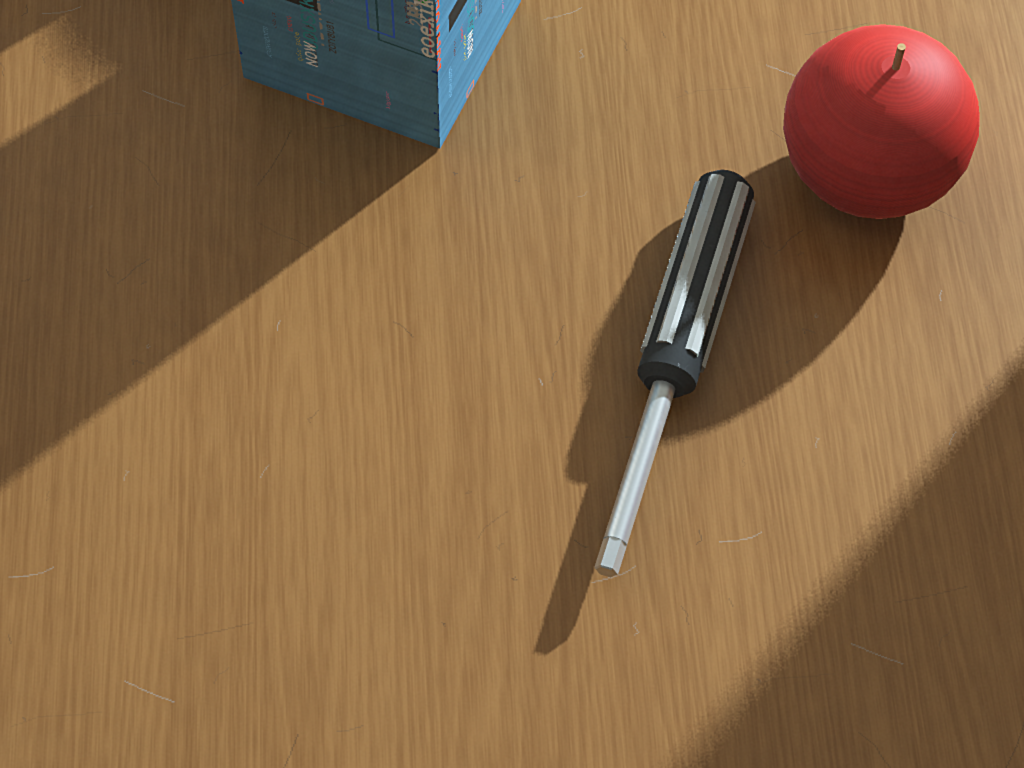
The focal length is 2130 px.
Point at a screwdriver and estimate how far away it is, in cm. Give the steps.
Location: (681, 331)
Opposite edges: (639, 364), (696, 382)
Apparent size = sqrt((696 - 639)^2 + (382 - 364)^2) = 60 px
True size ≈ 1.8 cm
Depth = focal length * true size / apparent size = 2130 * 1.8 / 60 = 63.9 cm
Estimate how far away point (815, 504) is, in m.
0.640
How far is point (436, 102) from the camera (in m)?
0.679
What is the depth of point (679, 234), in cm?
67.1
